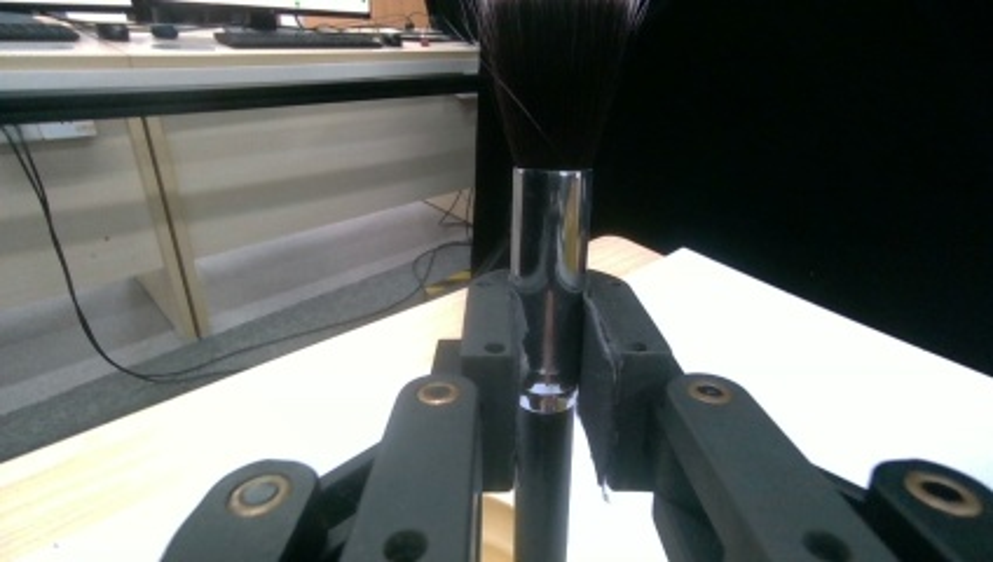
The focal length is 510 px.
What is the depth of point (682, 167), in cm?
111.5
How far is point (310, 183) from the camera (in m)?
1.433
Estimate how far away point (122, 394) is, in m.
1.196
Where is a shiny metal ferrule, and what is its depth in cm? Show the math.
Position in the image: (549, 228)
Edges: (542, 411), (552, 172)
Apparent size = sqrt((552 - 542)^2 + (411 - 172)^2) = 239 px
Actual size: about 4.2 cm
Depth = focal length * actual size / apparent size = 510 * 4.2 / 239 = 9.0 cm
